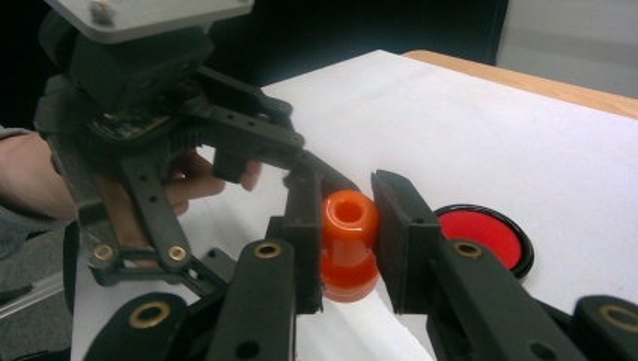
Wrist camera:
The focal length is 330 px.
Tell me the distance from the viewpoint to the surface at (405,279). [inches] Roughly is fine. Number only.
3
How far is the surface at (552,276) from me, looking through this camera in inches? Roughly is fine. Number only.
8
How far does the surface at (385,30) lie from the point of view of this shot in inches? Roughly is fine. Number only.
39
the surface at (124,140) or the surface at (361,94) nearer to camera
surface at (124,140)
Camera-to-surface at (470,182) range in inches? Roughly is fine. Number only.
11
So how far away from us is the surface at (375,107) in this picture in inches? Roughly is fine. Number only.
16
